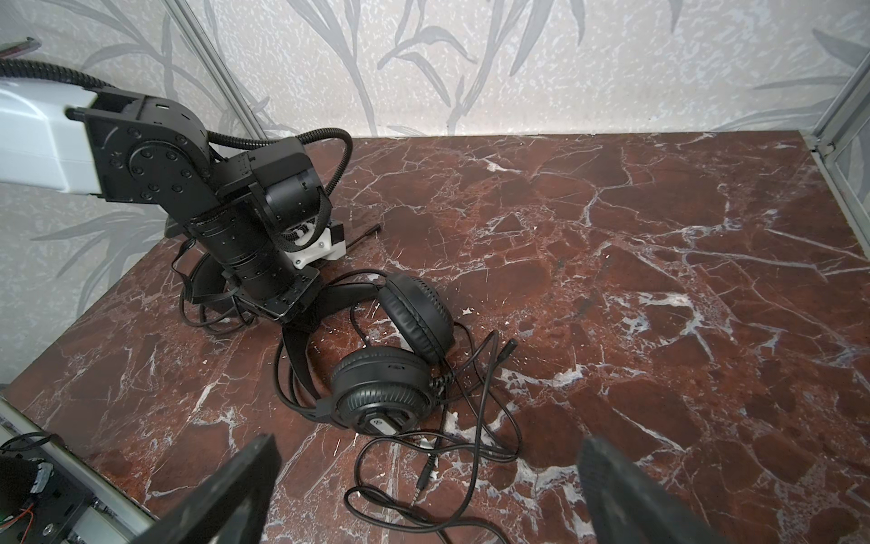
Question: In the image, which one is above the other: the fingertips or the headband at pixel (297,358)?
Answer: the headband at pixel (297,358)

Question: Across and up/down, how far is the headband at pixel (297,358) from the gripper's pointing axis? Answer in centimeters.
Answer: left by 15.1 cm; down by 16.8 cm

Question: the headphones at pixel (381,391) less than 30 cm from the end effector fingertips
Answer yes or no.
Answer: yes

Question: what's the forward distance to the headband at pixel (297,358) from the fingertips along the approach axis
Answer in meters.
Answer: 0.232 m

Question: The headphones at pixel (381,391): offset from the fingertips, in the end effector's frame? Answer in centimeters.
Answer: left by 3.3 cm; down by 10.7 cm; forward by 12.4 cm

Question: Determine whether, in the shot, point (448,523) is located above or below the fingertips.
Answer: below

